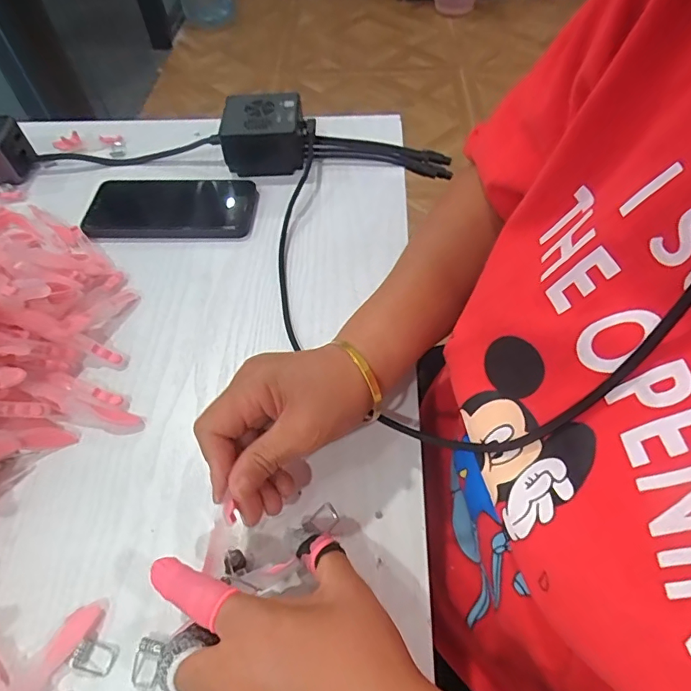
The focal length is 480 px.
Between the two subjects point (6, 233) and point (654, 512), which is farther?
point (6, 233)

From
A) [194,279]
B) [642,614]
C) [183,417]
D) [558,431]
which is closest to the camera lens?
[642,614]

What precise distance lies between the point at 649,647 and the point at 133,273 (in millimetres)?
429

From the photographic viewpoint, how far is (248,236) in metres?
0.453

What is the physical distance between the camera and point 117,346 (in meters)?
0.382

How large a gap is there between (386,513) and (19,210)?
45.9cm

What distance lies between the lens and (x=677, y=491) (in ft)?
0.597

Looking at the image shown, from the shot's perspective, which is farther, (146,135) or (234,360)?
(146,135)

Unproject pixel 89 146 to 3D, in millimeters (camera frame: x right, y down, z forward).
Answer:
(-284, -220, 534)

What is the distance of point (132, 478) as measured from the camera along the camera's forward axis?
0.320 m

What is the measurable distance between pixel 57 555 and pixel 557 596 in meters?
0.282

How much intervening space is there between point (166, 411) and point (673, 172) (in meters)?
0.325

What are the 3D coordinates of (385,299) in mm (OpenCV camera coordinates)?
(26, -30, 315)

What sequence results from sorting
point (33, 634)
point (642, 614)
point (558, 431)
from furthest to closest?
point (33, 634) → point (558, 431) → point (642, 614)

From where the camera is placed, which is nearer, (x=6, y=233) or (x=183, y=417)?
(x=183, y=417)

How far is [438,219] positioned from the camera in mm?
350

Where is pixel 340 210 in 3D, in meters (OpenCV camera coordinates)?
(-0.005, -0.132, 0.471)

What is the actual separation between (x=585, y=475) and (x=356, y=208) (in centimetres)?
33.9

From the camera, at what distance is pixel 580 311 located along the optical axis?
22.4 centimetres

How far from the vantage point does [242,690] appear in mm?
206

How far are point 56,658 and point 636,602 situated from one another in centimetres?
28.5

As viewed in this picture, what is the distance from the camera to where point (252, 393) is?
0.260m

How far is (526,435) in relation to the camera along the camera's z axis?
245 mm
